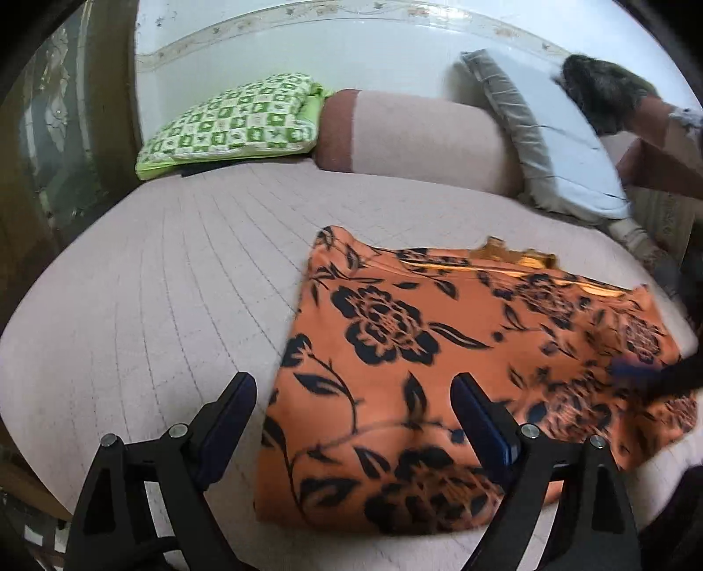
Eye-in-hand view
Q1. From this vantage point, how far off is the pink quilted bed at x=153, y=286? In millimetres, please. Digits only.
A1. 257

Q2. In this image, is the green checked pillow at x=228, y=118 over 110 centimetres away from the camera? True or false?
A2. false

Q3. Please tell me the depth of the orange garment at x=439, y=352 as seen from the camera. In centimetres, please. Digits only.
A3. 18.4

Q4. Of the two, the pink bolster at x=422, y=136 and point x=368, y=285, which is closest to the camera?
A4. point x=368, y=285

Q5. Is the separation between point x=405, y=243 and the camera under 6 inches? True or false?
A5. false

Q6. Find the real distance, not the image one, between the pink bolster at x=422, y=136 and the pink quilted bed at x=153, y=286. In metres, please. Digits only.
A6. 0.625

